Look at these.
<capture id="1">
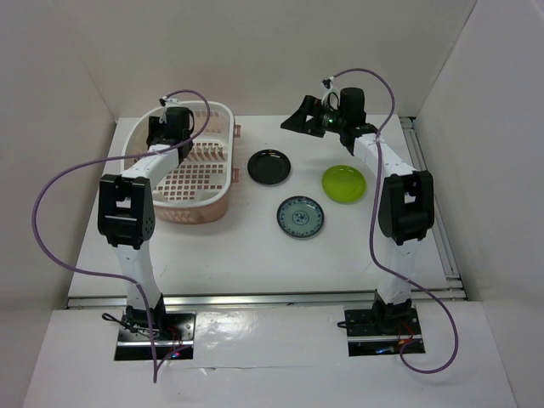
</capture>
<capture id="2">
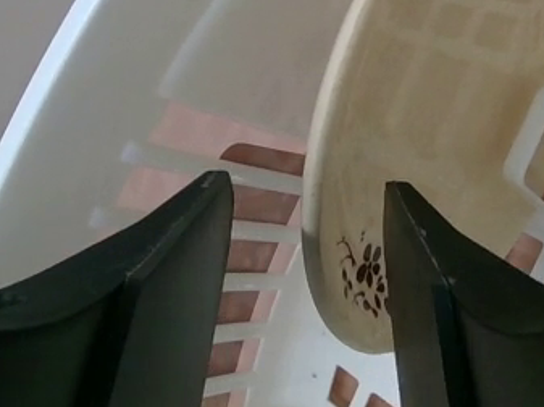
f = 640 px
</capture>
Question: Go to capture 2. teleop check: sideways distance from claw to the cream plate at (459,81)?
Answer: right by 0.043 meters

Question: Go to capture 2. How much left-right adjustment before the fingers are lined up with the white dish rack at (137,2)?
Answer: left by 0.043 meters

